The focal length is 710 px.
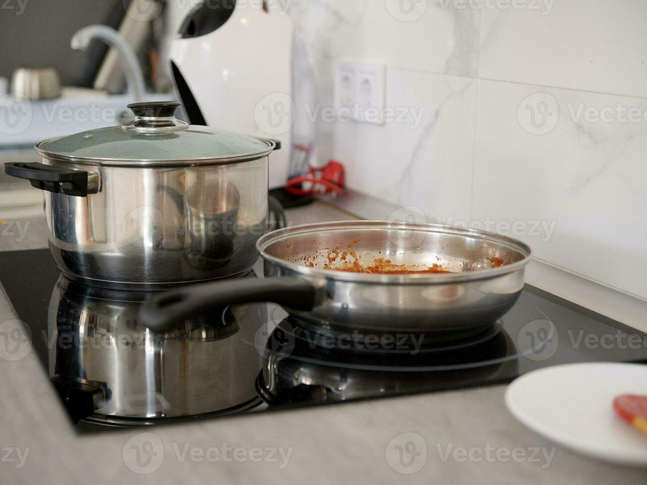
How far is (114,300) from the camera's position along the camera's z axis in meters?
0.75

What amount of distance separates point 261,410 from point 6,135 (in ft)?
5.35

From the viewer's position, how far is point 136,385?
55cm

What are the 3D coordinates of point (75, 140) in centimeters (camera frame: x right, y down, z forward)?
(-27, -11, 77)

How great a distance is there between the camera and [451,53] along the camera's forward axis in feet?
3.06

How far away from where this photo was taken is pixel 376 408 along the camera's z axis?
0.52 m

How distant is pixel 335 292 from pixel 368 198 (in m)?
0.65

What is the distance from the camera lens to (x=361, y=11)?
114 cm

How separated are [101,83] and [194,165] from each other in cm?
156

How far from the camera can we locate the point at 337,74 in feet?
4.05

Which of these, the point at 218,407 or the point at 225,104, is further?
the point at 225,104

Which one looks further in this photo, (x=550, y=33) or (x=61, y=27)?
(x=61, y=27)

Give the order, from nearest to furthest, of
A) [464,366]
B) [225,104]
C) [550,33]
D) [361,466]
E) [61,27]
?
1. [361,466]
2. [464,366]
3. [550,33]
4. [225,104]
5. [61,27]

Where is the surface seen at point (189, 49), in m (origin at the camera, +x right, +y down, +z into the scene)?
(-0.22, -0.31, 1.15)

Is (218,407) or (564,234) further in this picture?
(564,234)

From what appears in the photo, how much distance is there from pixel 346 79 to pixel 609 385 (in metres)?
0.83

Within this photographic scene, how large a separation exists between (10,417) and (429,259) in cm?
44

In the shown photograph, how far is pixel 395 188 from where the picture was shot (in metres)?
1.10

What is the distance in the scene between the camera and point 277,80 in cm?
118

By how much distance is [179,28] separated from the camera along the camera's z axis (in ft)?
3.94

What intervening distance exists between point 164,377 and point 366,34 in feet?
2.45

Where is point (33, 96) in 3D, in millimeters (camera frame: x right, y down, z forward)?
(-794, -400, 1927)

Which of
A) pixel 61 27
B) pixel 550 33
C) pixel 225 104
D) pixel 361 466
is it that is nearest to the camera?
pixel 361 466
